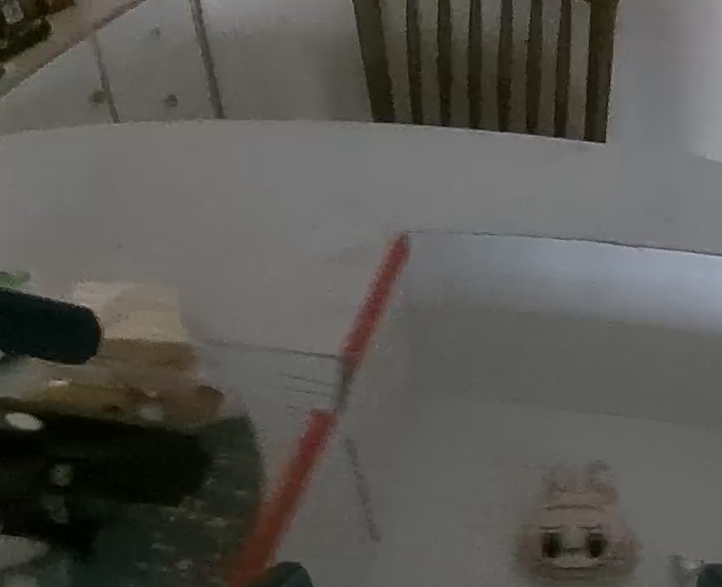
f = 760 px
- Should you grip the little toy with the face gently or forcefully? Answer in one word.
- Gently
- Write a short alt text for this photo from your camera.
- Blurry view across a white table
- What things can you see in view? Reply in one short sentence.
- I can see a white table, a slatted wooden chair back, a long thin red object, a small pinkish toy with a face, and some dark gripper parts.
- Could you estimate how much farther the wooden chair located at (486, 36) is from the camera than the small bunny-face toy located at (575, 534)?
- Looks like 86.7 cm.
